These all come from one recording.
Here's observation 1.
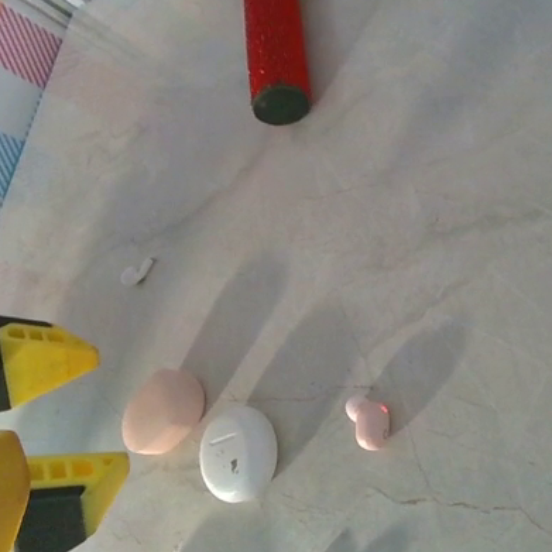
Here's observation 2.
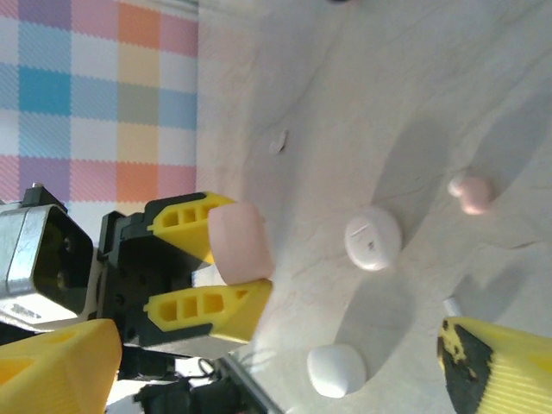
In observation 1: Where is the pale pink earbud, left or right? Right.
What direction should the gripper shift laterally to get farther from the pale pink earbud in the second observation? Left.
